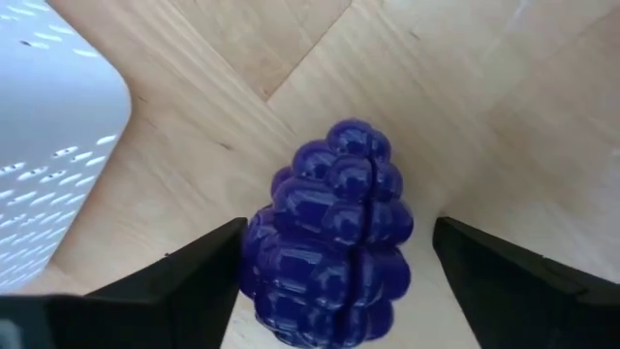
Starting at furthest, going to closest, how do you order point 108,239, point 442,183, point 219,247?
1. point 108,239
2. point 442,183
3. point 219,247

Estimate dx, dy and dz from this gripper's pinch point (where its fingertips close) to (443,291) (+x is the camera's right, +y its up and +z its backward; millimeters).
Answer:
(37, -24, -5)

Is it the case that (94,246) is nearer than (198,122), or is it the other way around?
(198,122)

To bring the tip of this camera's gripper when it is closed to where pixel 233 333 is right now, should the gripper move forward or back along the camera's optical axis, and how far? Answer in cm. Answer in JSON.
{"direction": "forward", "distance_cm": 3.1}

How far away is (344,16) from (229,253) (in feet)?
0.252

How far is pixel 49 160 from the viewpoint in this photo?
0.093 m

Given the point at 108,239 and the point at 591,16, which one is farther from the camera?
the point at 108,239

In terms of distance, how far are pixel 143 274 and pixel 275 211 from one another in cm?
3.6

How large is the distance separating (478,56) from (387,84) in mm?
26

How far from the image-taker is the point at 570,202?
0.097 m

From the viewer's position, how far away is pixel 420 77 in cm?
9.5

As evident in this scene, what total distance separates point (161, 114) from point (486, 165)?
4.50 inches

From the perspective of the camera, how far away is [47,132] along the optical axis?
0.288 ft

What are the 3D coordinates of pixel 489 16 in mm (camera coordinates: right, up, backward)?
(49, 44, -87)

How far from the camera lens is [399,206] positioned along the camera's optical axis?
0.296 ft

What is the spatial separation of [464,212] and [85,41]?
14.6 cm

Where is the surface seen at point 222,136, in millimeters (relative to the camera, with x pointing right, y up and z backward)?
(-33, 14, -115)

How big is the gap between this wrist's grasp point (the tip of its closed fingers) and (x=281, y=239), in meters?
0.032

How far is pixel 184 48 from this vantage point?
108 mm

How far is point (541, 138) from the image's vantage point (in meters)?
0.093

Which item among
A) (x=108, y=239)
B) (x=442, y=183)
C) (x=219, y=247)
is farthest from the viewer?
(x=108, y=239)

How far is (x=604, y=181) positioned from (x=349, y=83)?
8.1 cm

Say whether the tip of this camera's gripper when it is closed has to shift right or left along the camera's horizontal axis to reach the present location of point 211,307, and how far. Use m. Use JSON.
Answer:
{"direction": "left", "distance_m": 0.035}

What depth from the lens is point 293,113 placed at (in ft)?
0.351

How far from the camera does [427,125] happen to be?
0.099m

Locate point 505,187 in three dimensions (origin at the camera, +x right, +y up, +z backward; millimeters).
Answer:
(61, -4, -99)
